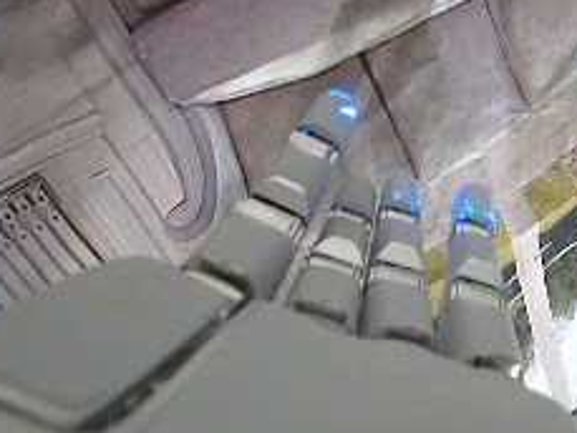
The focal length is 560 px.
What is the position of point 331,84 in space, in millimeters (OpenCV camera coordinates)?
(49, -133, 619)

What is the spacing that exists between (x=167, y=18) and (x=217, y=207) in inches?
7.33

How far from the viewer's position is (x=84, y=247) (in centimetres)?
58.0

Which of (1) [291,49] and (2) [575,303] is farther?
(2) [575,303]

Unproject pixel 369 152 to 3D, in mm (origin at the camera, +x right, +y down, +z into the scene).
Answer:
(90, -65, 615)

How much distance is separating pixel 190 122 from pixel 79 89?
0.303 feet

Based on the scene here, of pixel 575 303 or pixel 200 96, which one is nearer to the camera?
pixel 200 96

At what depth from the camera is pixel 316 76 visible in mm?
621

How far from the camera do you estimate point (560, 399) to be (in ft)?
2.571

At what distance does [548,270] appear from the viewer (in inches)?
26.55

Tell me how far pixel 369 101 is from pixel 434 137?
80mm

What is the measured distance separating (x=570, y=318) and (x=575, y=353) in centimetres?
7.4

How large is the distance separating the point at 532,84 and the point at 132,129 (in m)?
0.447

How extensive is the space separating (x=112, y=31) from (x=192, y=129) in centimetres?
10.4

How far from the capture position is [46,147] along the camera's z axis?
1.818 ft

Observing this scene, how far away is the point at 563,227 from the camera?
2.134 ft

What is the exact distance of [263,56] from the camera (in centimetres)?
59.2

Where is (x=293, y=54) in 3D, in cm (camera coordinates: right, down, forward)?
(1.0, -15.6, 60.5)

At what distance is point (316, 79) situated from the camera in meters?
0.622

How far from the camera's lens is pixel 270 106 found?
2.054ft
